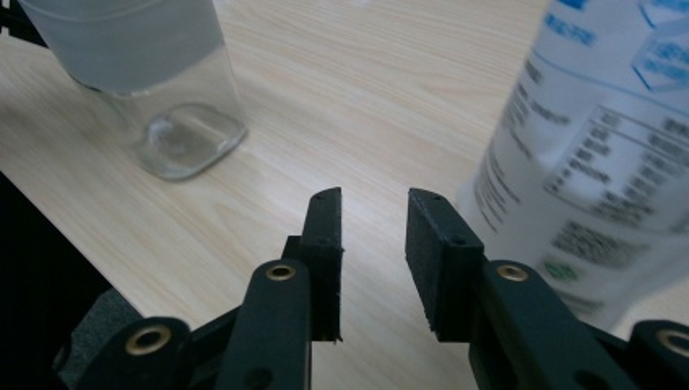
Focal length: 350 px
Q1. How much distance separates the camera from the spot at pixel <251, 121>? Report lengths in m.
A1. 0.256 m.

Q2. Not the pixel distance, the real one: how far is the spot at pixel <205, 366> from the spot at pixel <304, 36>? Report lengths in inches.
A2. ~12.7 in

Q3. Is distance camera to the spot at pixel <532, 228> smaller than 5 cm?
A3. No

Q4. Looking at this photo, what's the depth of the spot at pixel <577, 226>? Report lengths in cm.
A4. Around 10.3 cm.

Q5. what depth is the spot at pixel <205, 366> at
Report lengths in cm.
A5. The camera is 6.4 cm from the spot at pixel <205, 366>.

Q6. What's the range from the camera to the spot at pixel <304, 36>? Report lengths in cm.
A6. About 33.1 cm from the camera.

